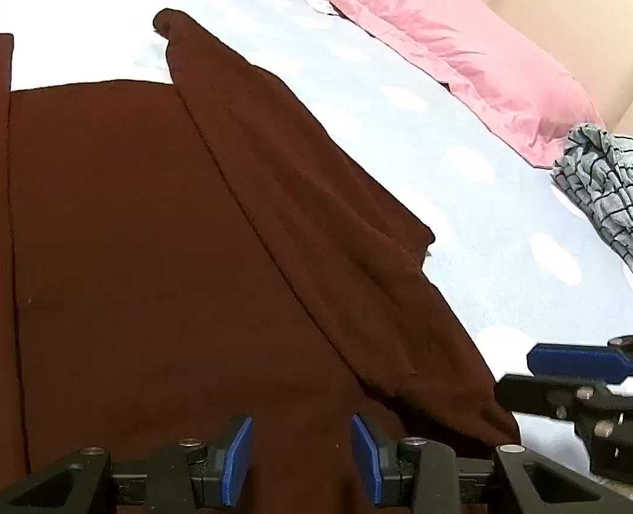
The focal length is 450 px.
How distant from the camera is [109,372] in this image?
0.188 m

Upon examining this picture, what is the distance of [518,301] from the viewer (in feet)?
1.111

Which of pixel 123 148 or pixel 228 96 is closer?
pixel 123 148

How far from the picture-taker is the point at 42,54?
1.318ft

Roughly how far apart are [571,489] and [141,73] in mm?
477

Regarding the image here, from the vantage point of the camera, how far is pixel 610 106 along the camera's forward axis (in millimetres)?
779

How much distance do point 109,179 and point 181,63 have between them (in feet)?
0.732

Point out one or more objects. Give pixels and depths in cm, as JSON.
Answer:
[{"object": "folded grey striped garment", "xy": [627, 198], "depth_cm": 46.0}, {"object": "pink pillow", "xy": [453, 49], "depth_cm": 70.3}]

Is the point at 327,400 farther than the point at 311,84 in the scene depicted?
No

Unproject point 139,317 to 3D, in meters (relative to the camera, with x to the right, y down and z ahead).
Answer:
(-0.090, 0.029, 0.214)

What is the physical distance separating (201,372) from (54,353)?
74mm

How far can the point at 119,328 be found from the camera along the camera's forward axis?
8.10 inches

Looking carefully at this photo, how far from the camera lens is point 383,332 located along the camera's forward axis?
252mm

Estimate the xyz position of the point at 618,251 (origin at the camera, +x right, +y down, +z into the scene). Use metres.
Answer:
(0.398, -0.022, 0.493)

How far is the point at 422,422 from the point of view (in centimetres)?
22.0

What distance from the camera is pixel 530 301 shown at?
0.345m

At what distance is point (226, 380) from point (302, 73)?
0.427 meters

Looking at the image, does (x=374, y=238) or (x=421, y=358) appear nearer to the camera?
(x=421, y=358)
